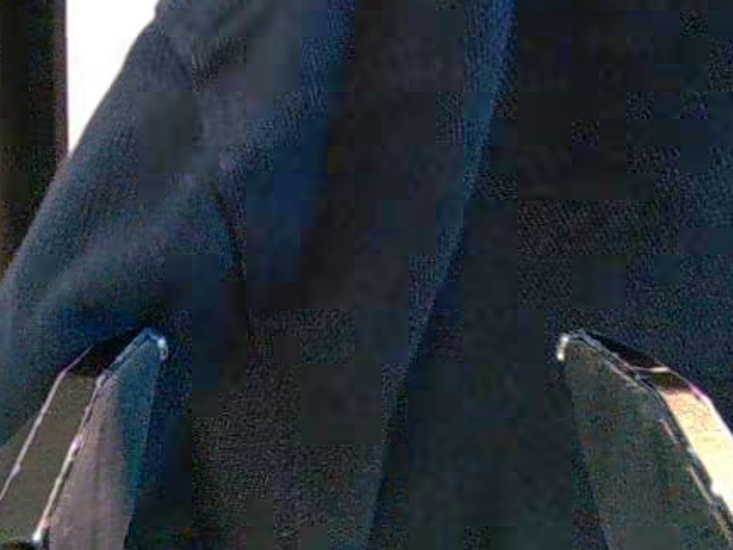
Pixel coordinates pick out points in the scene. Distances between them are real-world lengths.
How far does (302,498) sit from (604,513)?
43 millimetres

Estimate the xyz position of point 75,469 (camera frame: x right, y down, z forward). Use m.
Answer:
(-0.031, 0.020, 0.071)

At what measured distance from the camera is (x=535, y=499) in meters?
0.106

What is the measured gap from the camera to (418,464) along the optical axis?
12.1 cm

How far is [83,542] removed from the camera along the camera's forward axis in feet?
0.240

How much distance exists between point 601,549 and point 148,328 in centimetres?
7.4

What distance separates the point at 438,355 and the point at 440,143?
40 mm

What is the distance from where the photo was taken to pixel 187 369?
10.4 cm

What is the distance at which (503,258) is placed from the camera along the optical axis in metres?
0.112

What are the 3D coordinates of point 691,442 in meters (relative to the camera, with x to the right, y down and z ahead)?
(0.035, 0.018, 0.078)

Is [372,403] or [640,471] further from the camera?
[372,403]

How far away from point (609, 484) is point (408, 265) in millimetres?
40

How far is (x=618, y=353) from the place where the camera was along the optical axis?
9.3 centimetres

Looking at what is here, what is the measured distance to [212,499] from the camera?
102mm

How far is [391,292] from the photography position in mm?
105

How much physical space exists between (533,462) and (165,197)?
67 mm

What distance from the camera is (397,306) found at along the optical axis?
0.345 feet

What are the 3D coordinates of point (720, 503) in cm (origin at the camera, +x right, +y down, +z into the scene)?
(3.5, 2.2, 7.2)

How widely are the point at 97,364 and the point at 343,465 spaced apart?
0.040 meters
